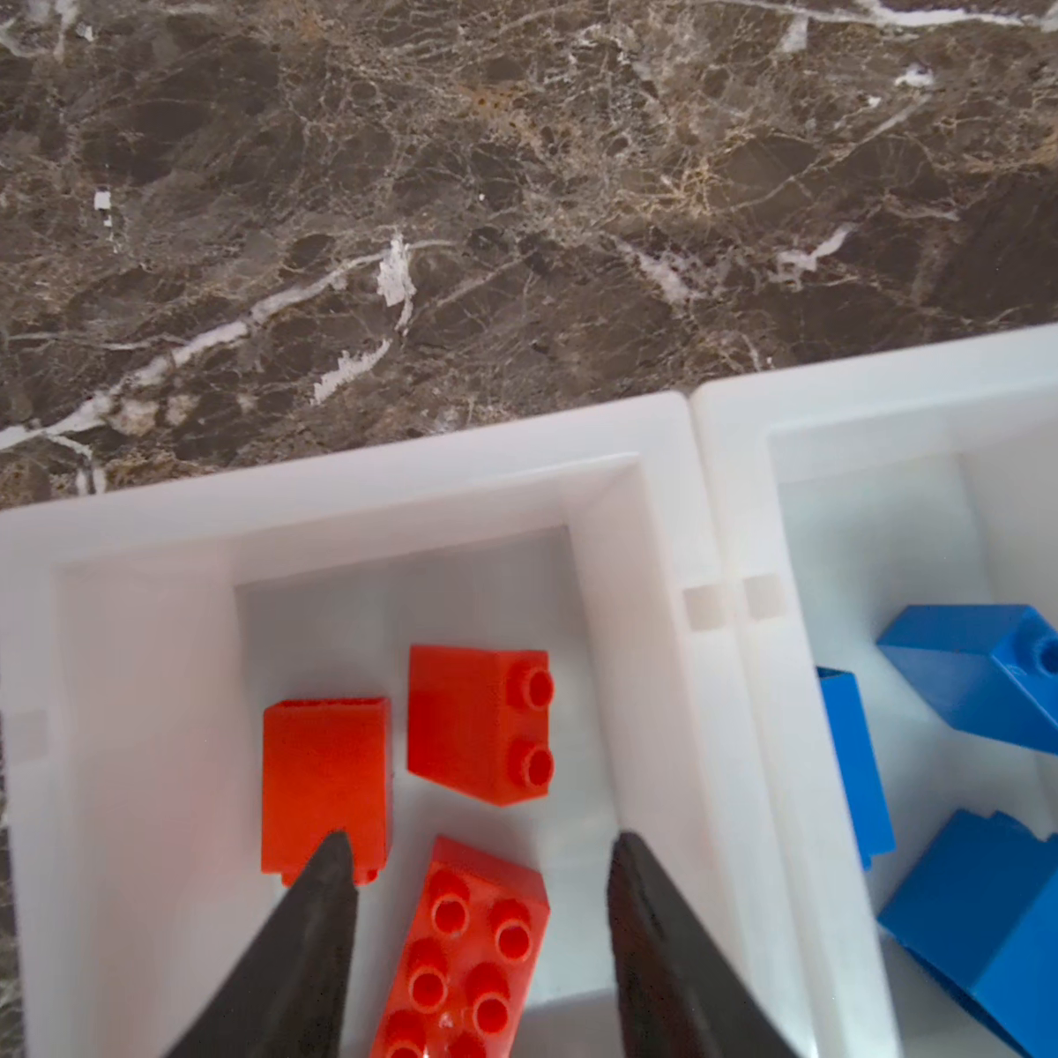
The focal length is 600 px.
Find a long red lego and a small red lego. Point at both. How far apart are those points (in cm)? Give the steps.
Long red lego: at (480, 920), depth: about 14.6 cm
Small red lego: at (327, 740), depth: about 15.4 cm
Offset in the image plane: about 5.5 cm
Depth offset = 15.4 - 14.6 = 0.8 cm
Total distance = sqrt(offset in the image plane^2 + depth offset^2) = sqrt(5.5^2 + 0.8^2) = 5.6 cm
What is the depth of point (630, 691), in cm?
13.5
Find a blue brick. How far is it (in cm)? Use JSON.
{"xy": [986, 663], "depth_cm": 13.8}
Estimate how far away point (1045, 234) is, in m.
0.191
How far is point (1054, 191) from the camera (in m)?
0.192
